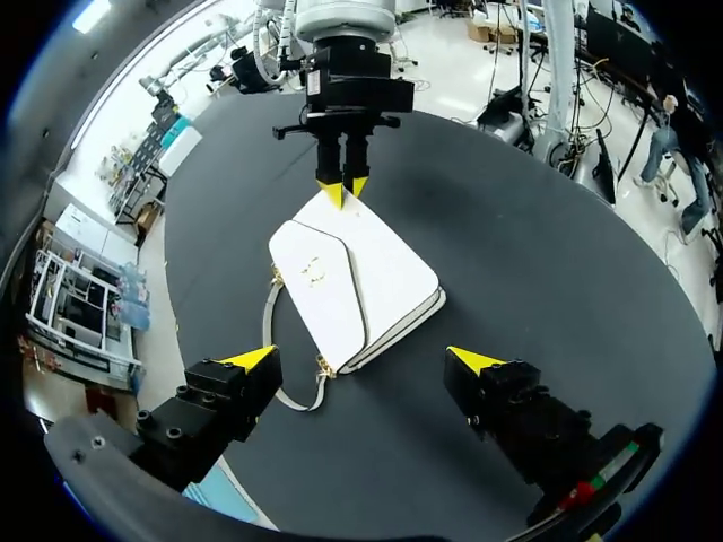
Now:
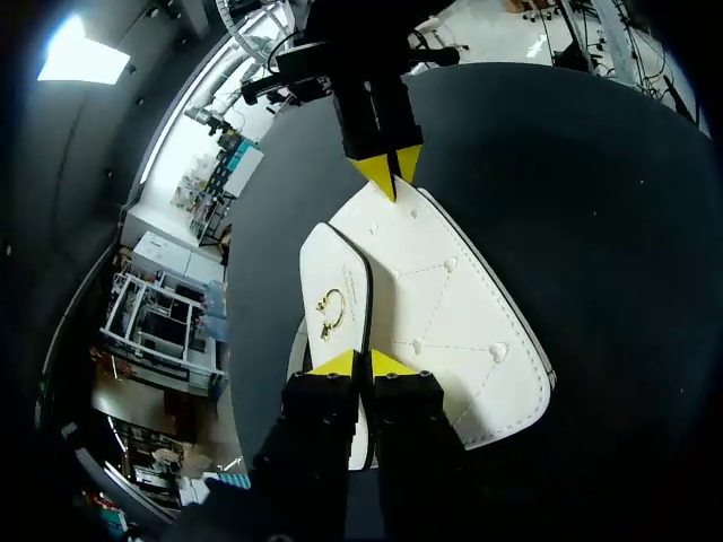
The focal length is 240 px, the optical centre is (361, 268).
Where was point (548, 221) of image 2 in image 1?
[435, 230]
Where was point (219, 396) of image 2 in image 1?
[139, 388]
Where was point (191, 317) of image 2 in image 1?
[107, 302]
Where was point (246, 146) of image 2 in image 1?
[184, 125]
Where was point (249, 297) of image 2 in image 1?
[198, 273]
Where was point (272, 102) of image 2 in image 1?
[213, 79]
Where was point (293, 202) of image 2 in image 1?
[243, 192]
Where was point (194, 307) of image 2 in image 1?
[110, 291]
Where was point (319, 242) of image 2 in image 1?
[291, 229]
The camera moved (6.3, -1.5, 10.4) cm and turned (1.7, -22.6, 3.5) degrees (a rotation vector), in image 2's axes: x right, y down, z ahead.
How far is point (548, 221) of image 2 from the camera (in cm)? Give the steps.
Same point in image 1: (435, 230)
Lens distortion: too large to triangulate
Depth by eye ~ 12.1 cm
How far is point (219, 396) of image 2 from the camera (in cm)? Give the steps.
Same point in image 1: (139, 388)
Lens distortion: too large to triangulate
Depth by eye ~ 257.9 cm
